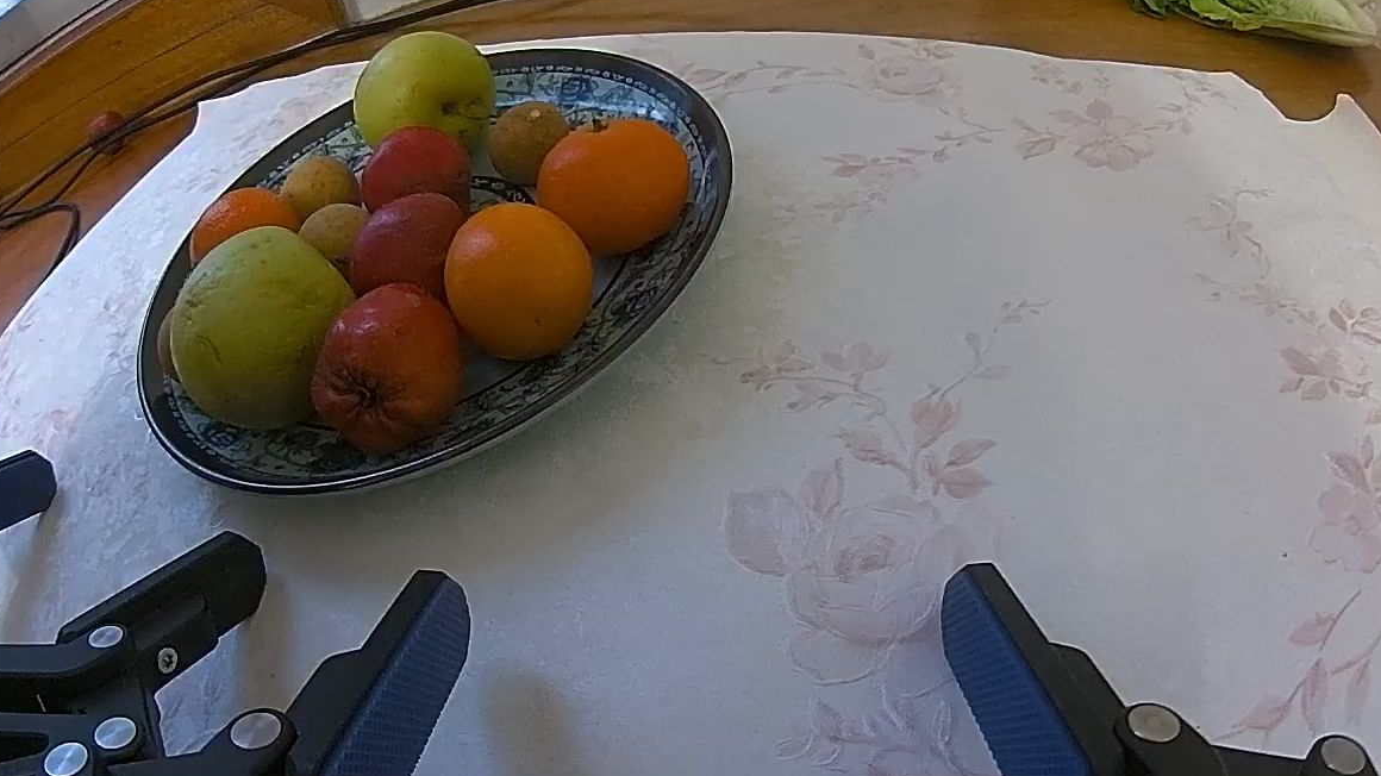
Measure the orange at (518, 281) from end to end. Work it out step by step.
Actual size ≈ 3.4 cm
Edges: (518, 202), (518, 360)
Size in pixels = 360 − 202 = 158 px
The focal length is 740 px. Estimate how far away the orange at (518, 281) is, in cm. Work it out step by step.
Depth = focal length × actual size ÷ size in pixels = 740 × 3.4 ÷ 158 = 15.9 cm
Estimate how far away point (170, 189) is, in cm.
27.4
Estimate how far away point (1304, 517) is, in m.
0.118
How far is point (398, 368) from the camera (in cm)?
13.0
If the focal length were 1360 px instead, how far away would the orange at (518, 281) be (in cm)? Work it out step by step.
Depth = focal length × actual size ÷ size in pixels = 1360 × 3.4 ÷ 158 = 29.3 cm
